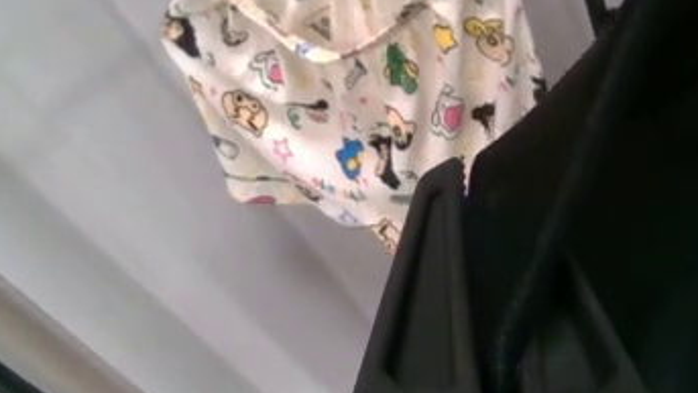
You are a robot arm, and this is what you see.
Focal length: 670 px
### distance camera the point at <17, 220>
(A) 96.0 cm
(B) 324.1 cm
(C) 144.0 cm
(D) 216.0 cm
A

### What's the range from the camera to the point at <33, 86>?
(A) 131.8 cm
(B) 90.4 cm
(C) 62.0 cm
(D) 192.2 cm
B

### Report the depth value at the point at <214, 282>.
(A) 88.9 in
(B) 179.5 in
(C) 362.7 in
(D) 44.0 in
D

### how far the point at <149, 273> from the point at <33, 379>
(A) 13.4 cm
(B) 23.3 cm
B

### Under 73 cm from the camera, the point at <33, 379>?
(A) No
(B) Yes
A

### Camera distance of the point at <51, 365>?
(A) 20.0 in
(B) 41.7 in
B

